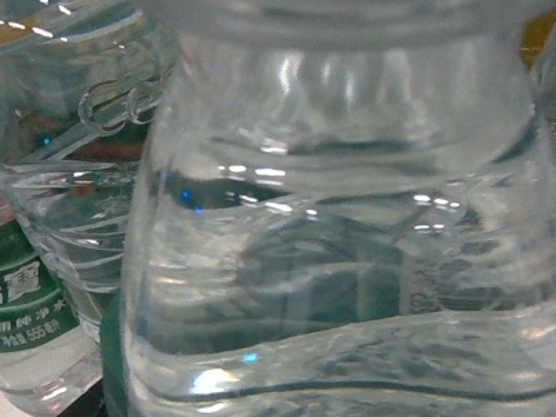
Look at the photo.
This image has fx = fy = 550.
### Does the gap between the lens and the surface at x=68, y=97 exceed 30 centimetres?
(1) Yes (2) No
(2)

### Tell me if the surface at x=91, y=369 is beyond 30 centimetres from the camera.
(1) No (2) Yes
(1)

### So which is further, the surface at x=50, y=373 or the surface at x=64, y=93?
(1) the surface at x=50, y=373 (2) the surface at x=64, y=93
(1)

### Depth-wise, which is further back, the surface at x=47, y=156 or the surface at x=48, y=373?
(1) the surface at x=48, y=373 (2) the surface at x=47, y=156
(1)

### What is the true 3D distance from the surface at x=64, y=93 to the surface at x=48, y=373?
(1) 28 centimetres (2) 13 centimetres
(2)

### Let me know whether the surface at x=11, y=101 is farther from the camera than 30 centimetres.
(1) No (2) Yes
(1)

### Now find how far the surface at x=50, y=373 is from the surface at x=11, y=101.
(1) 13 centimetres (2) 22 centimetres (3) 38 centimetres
(1)

